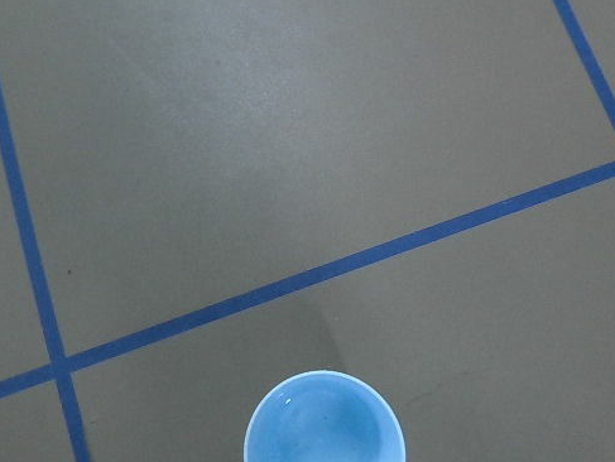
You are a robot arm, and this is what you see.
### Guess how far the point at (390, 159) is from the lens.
Looks like 39.8 centimetres.

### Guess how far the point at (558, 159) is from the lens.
Looks like 39.9 centimetres.

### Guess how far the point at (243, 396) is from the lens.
Looks like 36.4 centimetres.

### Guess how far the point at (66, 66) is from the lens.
Looks like 41.3 centimetres.

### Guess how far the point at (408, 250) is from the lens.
Looks like 38.5 centimetres.

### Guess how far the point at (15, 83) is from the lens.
Looks like 41.0 centimetres.

